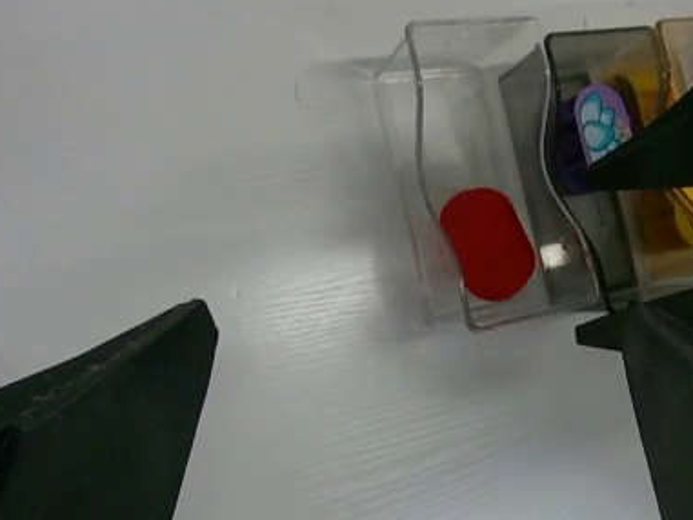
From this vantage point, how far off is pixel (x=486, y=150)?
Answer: 43 centimeters
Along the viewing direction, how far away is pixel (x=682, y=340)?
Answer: 11 centimeters
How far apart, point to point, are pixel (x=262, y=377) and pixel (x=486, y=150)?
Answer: 19 centimeters
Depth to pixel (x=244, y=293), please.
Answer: 38 centimeters
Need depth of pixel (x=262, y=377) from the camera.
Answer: 38 centimeters
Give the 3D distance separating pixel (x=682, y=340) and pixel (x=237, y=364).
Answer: 29 centimeters
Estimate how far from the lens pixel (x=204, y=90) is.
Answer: 39 centimeters
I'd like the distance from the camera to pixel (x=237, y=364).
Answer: 38 centimeters
